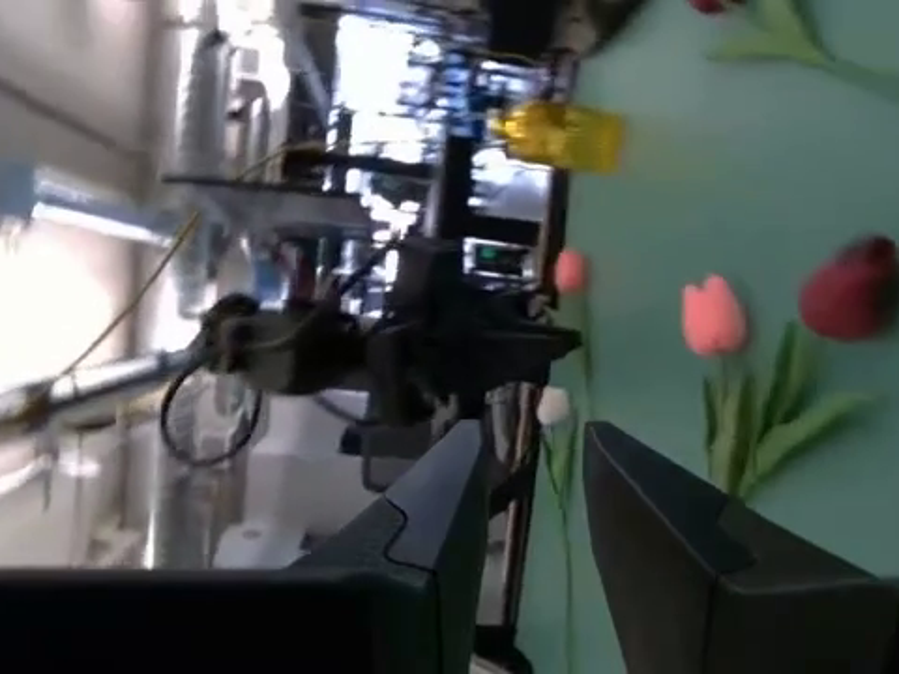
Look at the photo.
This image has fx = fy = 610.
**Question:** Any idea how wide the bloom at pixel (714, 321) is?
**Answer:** Something like 1.3 inches.

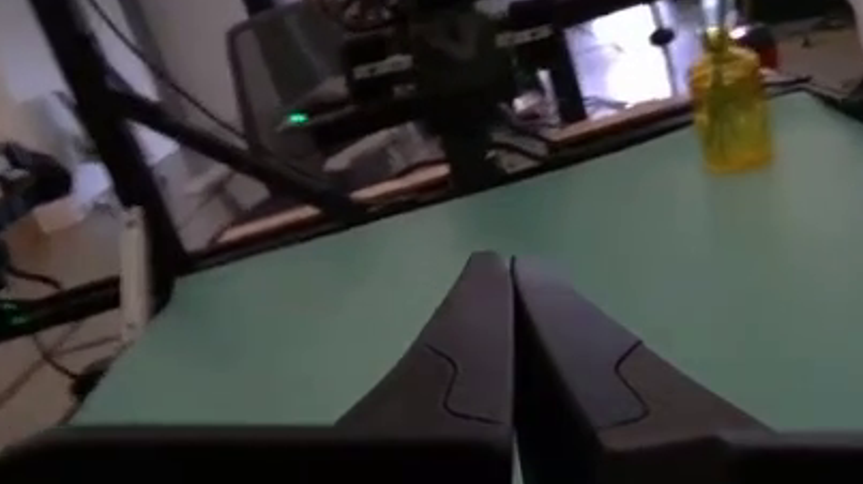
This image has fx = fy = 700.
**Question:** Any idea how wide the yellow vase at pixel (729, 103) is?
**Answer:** Something like 2.4 inches.

